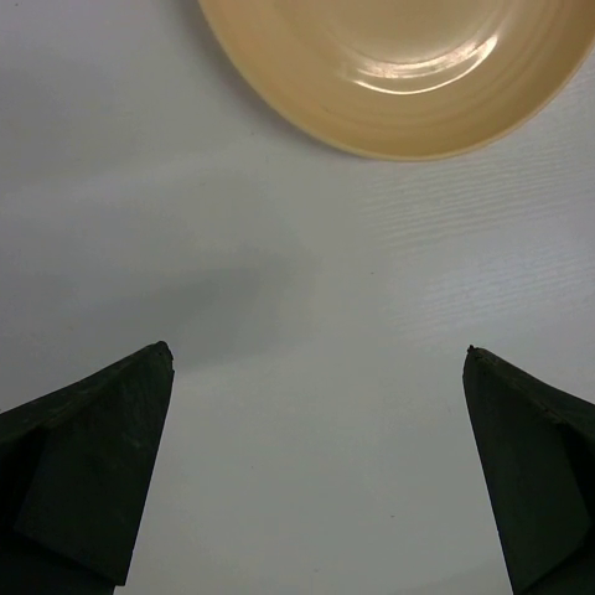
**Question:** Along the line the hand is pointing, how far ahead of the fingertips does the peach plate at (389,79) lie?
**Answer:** ~15.3 cm

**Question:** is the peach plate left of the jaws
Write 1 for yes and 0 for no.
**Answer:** 0

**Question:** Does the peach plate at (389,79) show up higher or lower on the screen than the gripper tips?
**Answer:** higher

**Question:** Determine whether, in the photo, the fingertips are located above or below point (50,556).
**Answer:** above

